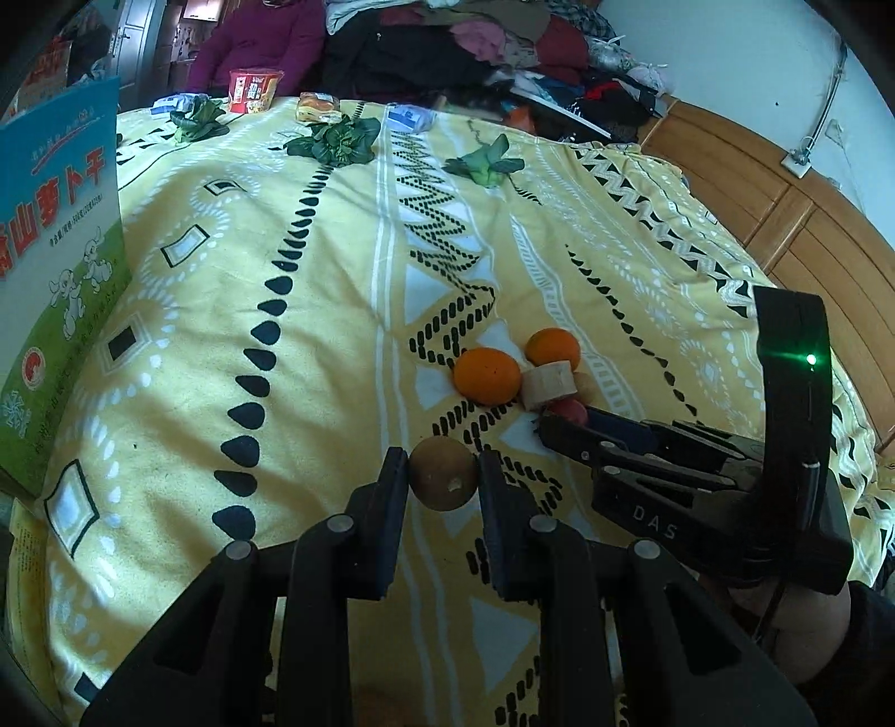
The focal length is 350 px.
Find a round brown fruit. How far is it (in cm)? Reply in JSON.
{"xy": [443, 474], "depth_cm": 10.3}
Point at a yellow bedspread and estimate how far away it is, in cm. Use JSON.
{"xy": [314, 347], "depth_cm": 17.4}
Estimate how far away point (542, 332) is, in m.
0.222
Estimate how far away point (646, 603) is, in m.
0.045
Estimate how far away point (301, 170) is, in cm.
31.0
